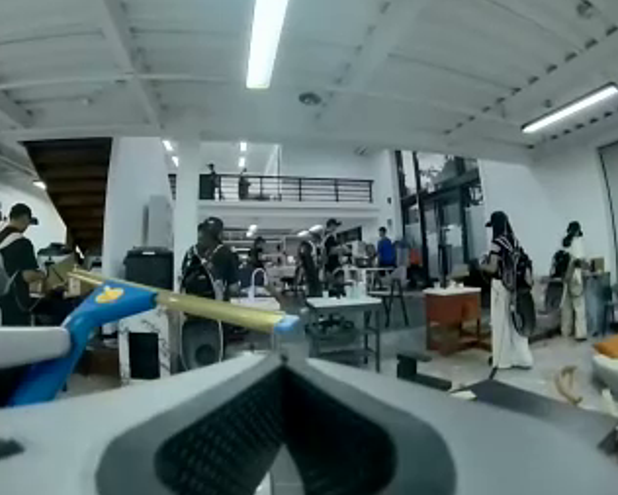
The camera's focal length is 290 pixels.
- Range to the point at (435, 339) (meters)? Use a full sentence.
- The z-distance from the camera to the point at (435, 339) is 3.50 meters.
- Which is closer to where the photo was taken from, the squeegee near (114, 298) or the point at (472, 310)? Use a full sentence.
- For the squeegee near (114, 298) versus the point at (472, 310), closer to the camera is the squeegee near (114, 298).
